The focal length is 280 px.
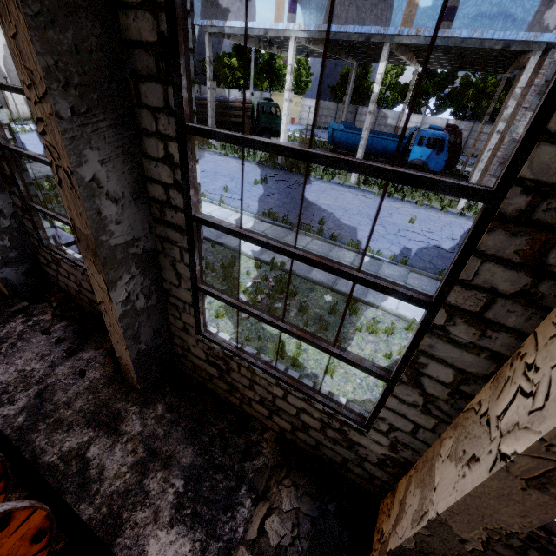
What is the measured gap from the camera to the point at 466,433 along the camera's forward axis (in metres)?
2.43

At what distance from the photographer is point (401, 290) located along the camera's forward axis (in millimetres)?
2482

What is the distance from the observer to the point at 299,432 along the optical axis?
4359 mm

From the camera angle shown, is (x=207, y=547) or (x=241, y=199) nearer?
(x=207, y=547)

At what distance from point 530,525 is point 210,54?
2732 cm

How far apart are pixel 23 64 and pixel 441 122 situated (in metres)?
45.4

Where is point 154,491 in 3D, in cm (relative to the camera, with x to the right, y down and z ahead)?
(-177, 305, 397)

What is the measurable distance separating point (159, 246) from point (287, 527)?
403cm

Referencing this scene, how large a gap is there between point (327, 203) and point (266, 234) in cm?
561

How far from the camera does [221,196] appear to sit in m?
13.6

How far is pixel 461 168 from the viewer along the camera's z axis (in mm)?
26734

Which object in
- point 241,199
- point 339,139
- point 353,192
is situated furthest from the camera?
point 339,139

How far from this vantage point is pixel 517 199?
1.76 meters

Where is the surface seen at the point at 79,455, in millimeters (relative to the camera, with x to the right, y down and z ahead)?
(-2982, 2669, 4176)

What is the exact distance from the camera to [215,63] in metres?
41.4

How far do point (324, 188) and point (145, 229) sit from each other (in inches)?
627

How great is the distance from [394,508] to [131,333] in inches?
166

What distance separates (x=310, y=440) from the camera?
4309 millimetres

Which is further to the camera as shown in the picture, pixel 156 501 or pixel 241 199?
pixel 241 199

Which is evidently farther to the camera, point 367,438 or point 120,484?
point 120,484

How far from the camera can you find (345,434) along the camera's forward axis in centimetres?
379

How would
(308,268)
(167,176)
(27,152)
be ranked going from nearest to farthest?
1. (167,176)
2. (27,152)
3. (308,268)

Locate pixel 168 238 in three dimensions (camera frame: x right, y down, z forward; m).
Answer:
(-1.48, -0.53, 3.75)
